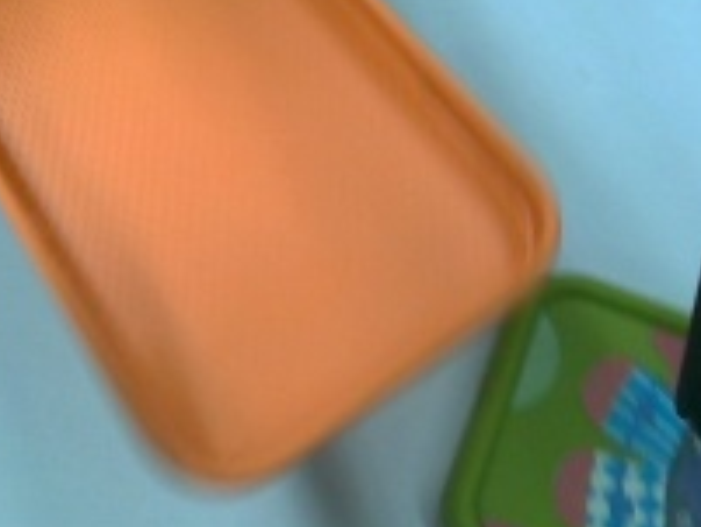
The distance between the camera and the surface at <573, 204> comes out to 21 cm.
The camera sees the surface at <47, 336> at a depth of 19 cm.
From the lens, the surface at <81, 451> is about 18 cm away.
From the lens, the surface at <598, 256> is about 21 cm away.
